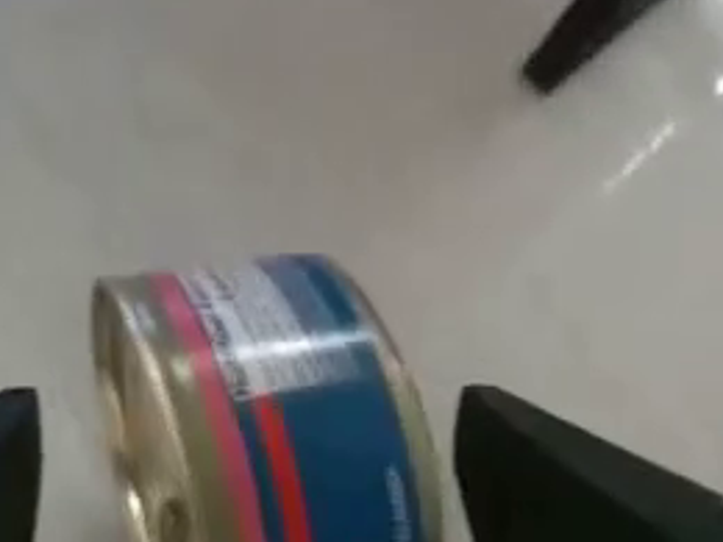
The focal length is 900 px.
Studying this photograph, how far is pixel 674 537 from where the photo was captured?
0.075 m

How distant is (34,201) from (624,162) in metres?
0.168

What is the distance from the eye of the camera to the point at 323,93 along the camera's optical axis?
0.265 meters

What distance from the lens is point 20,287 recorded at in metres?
0.227

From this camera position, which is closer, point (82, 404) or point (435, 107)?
point (82, 404)

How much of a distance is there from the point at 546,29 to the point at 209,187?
115 mm

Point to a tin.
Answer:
(273,468)

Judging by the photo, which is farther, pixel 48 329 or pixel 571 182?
pixel 571 182

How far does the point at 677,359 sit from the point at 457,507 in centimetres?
7.6

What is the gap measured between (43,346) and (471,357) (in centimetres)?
11.2

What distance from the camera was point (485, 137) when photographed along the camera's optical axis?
272mm

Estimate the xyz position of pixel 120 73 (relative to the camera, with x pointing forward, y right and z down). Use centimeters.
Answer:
(25.3, -6.9, -5.7)

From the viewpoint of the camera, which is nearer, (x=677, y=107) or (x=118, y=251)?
(x=118, y=251)

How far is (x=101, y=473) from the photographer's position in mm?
217

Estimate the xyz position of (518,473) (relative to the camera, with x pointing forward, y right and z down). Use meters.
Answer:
(0.096, 0.015, 0.021)

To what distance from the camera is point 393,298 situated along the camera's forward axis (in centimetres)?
25.0

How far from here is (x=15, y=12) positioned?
252 mm

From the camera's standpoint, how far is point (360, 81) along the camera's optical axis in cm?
26.9
